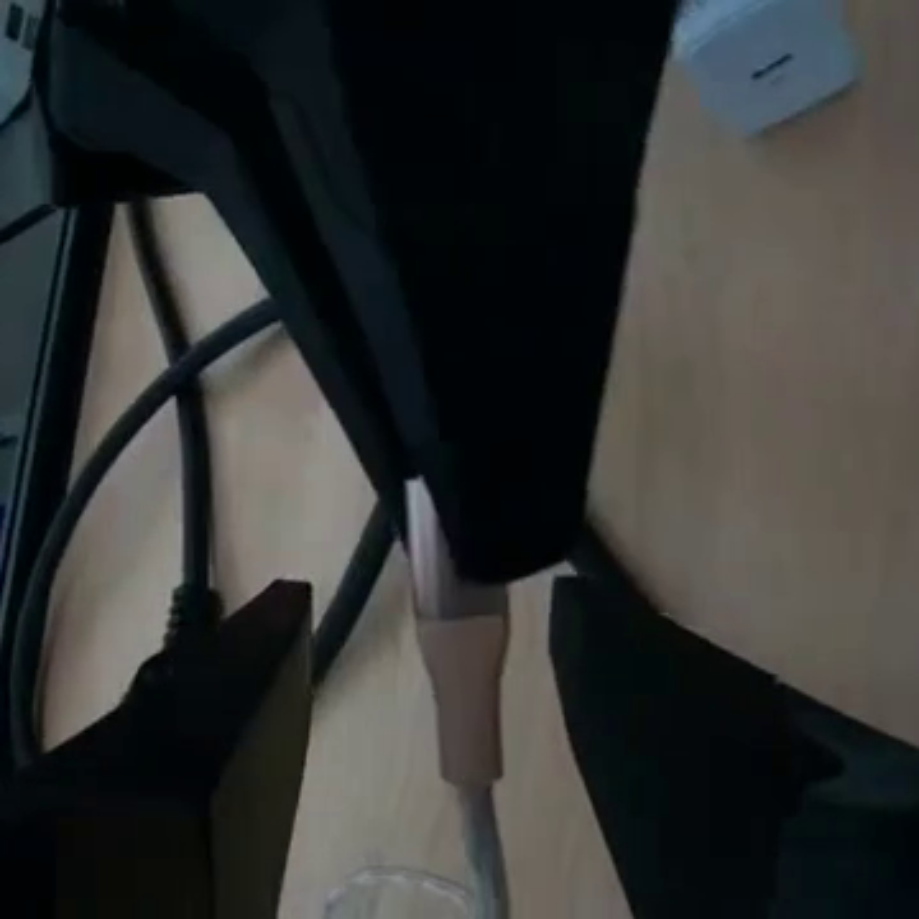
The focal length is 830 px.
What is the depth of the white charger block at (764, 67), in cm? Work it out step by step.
Actual span ~ 3.8 cm
Opposite edges: (687, 67), (856, 67)
Apparent span = 856 - 687 = 169 px
Distance = focal length * actual span / apparent span = 830 * 3.8 / 169 = 18.7 cm
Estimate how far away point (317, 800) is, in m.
0.255
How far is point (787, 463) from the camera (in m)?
0.181
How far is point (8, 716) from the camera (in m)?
0.386
